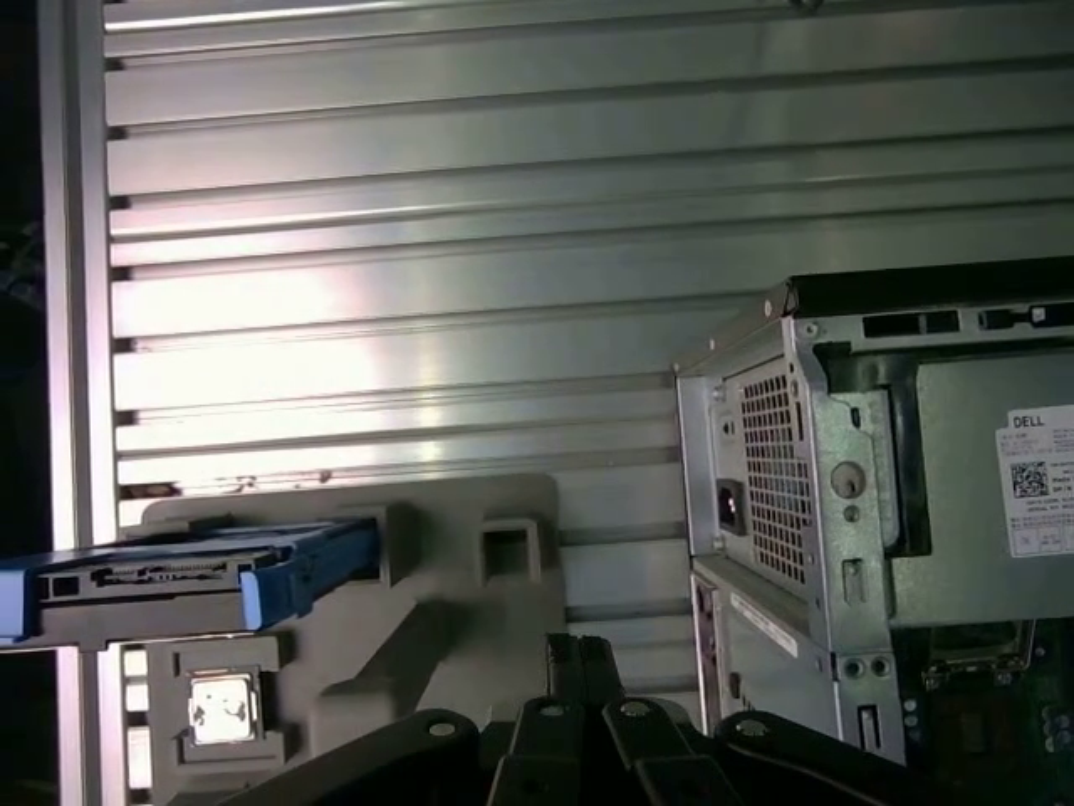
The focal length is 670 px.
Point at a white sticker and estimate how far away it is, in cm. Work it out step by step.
Location: (1034, 445)
Edge pixels: (1035, 410), (1035, 554)
Span in the image = 554 - 410 = 144 px
Real span ~ 4.2 cm
Depth = focal length * real span / span in the image = 670 * 4.2 / 144 = 19.5 cm
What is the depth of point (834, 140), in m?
0.357
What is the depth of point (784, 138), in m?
0.358
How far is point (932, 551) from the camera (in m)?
0.189
